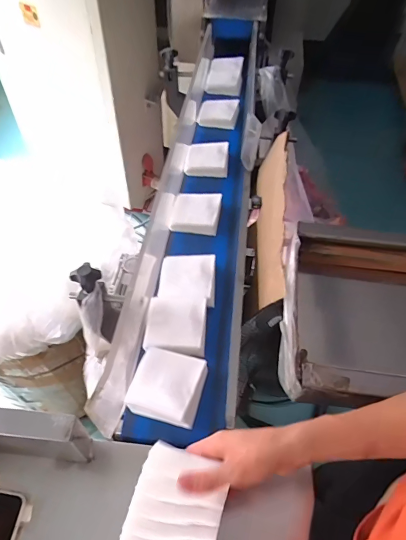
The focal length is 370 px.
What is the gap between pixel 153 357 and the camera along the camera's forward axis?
549 mm

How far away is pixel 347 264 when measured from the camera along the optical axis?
0.665 meters

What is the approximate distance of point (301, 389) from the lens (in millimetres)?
462

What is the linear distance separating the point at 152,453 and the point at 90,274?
266mm

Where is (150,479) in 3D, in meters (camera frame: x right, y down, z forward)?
(-0.057, 0.230, 0.377)

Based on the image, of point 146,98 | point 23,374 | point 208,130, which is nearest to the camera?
point 23,374

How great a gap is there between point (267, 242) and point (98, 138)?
4.314ft

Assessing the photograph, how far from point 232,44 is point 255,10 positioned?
0.414 feet

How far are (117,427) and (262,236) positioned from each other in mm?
473

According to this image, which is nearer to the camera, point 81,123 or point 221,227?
point 221,227

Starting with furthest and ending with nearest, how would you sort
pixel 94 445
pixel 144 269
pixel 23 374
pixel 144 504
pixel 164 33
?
pixel 164 33 → pixel 23 374 → pixel 144 269 → pixel 94 445 → pixel 144 504

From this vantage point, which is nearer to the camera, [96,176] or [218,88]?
[218,88]

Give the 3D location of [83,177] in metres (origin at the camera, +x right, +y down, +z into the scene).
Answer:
(-0.608, -0.455, 1.918)

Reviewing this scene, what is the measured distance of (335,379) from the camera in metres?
0.465

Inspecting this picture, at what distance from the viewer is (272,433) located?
38.8 centimetres

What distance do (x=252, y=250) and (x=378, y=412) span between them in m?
0.436

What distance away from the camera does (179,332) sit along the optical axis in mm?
570

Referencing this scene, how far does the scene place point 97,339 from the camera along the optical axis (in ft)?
2.102

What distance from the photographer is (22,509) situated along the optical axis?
1.383ft

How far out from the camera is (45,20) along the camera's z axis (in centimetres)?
153.8

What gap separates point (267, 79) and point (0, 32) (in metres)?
1.343

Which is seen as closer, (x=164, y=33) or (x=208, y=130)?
(x=208, y=130)

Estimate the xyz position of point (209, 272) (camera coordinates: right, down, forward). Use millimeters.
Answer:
(10, 8, 661)
